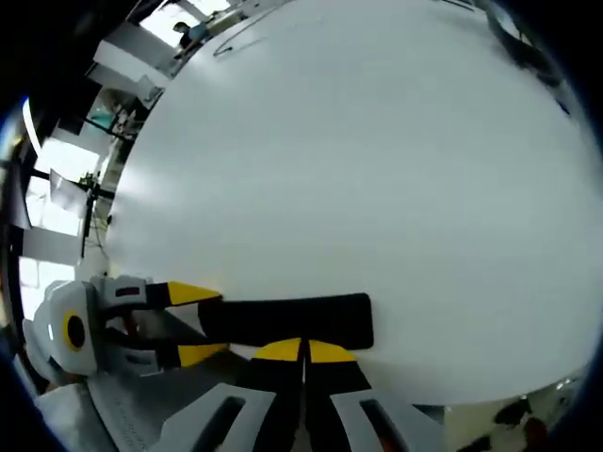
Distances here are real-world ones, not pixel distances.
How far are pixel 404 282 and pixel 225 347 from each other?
0.527 feet

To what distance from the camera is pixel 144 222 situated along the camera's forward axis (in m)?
0.282

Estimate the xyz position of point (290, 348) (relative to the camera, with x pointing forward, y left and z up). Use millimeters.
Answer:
(91, 6, -54)

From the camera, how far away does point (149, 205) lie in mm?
283

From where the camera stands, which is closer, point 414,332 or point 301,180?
point 414,332

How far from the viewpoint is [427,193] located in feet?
0.388

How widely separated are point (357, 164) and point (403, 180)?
3.8 cm

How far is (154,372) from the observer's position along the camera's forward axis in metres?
0.108

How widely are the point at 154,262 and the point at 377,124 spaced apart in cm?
33.6

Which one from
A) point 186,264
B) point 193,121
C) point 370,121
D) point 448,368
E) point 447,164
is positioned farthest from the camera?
point 193,121

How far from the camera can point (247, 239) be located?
172 mm

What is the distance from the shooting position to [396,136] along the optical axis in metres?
0.132

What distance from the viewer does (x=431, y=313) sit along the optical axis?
0.106 m

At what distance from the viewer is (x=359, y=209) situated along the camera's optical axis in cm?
13.7

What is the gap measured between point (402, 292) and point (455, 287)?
3.9 centimetres

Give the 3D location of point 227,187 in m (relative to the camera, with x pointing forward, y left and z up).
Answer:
(0.194, 0.080, 0.059)

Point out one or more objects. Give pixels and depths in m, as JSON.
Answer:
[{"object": "remote", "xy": [283, 321], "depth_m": 0.134}]

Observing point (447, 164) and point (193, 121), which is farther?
point (193, 121)
